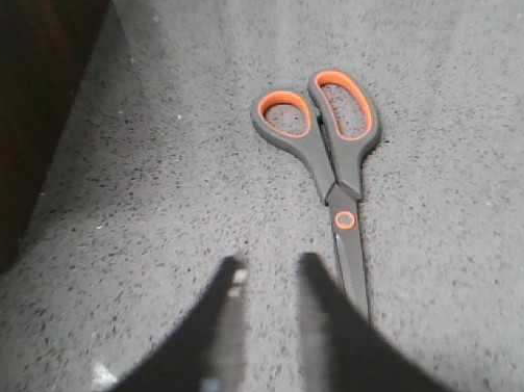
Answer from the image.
- the scissors at column 332, row 155 left or right of hand: right
- the scissors at column 332, row 155 distance along gripper axis: 19 cm
